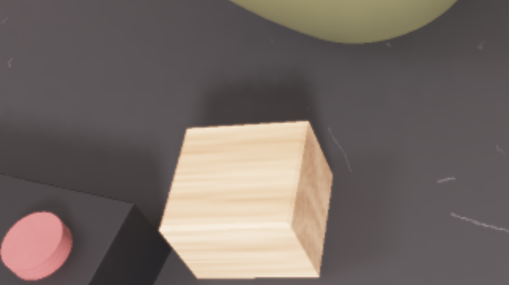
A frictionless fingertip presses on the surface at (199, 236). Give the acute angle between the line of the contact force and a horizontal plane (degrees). ~1 degree
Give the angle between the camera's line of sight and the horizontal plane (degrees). ~49 degrees
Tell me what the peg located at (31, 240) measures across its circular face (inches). ~0.8 inches
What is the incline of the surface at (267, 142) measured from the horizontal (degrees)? ~0 degrees
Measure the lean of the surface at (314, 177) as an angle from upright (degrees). ~0 degrees
